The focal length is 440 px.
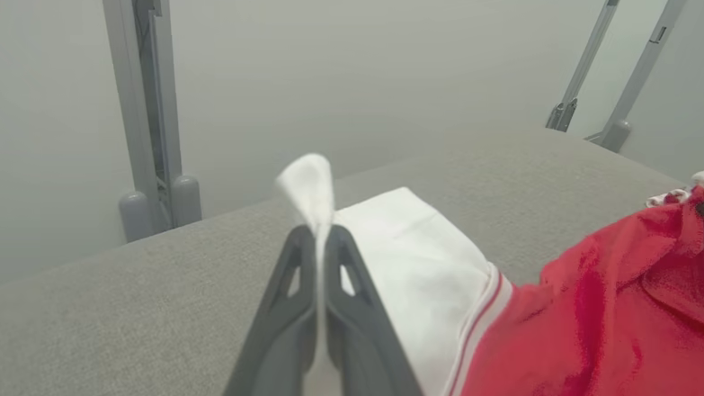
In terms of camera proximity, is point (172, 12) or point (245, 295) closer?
point (245, 295)

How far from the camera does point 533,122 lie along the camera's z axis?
1.170m

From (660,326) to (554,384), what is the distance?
0.385ft

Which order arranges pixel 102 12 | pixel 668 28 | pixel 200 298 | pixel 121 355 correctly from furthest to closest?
pixel 668 28 > pixel 102 12 > pixel 200 298 > pixel 121 355

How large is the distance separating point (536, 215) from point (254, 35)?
42.0 cm

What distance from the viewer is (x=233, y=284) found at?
32.0 cm

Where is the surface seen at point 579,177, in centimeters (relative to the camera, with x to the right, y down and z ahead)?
(28.5, -2.6, 56.5)

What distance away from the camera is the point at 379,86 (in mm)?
779

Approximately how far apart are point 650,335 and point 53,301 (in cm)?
42.4

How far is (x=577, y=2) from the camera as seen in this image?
99.4 centimetres

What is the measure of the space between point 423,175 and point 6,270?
53.5cm

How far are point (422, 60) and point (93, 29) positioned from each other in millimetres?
538

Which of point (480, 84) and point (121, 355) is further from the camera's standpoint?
point (480, 84)

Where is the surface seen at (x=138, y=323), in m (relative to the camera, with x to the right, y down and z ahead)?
(-0.139, 0.082, 0.279)

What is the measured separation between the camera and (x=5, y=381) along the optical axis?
0.234 meters

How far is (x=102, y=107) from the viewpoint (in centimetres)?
51.2

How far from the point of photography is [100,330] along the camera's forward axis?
27.1 cm

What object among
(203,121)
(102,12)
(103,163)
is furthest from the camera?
(203,121)

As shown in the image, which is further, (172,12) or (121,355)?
(172,12)

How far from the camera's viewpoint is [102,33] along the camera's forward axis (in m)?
0.474

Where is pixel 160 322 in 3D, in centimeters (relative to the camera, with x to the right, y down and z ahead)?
(-12.6, 8.2, 28.2)

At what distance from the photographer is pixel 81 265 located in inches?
12.75

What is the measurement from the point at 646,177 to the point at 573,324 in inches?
14.84
